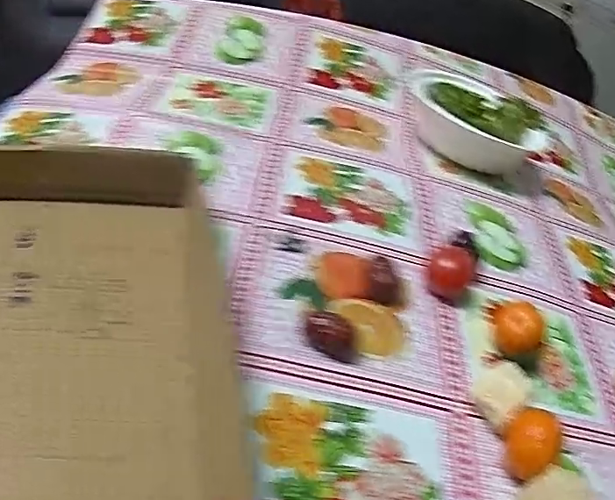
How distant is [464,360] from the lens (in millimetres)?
298

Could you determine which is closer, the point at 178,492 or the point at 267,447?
the point at 178,492

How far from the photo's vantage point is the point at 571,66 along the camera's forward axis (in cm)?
155.1

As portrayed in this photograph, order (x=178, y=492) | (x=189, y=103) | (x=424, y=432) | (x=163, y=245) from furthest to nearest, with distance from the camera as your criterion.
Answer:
(x=189, y=103)
(x=163, y=245)
(x=424, y=432)
(x=178, y=492)

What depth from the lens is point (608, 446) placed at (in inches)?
10.67

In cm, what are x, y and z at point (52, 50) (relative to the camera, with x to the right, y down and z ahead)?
(-69.6, -61.7, 137.0)

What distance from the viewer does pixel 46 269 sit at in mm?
267

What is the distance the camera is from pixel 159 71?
0.519m

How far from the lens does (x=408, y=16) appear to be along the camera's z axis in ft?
4.813

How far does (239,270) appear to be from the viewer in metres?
0.312

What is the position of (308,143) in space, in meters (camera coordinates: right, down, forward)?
(0.002, -0.093, 0.463)

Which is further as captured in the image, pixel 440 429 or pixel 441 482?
pixel 440 429

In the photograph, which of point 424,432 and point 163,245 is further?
point 163,245

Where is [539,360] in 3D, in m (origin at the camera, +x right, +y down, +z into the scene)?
(0.148, 0.062, 0.316)

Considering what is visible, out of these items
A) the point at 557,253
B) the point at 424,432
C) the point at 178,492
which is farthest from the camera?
the point at 557,253

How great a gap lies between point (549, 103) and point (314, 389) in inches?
23.25

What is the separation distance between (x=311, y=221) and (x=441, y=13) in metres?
1.375

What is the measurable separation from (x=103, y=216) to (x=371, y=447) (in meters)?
0.209

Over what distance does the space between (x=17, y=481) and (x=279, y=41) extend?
0.529 meters

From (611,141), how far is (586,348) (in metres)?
0.467

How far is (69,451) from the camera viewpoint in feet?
0.612

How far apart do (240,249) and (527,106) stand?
1.142ft

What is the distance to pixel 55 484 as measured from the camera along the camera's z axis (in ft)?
0.568
